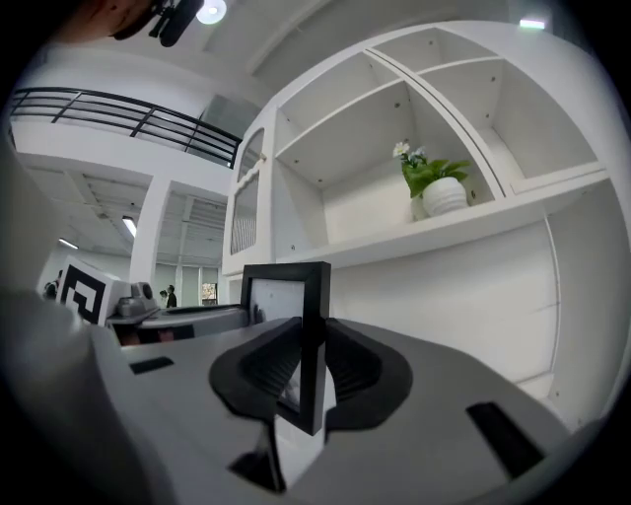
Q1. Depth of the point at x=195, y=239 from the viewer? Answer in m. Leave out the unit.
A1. 3.112

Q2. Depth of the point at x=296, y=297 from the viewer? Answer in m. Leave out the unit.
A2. 0.122

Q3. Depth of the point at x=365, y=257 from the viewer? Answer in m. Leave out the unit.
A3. 0.330

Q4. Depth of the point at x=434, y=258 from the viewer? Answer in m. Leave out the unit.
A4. 0.350

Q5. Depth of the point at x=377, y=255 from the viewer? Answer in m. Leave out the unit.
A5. 0.321

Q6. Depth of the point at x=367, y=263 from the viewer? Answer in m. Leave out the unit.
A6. 0.476

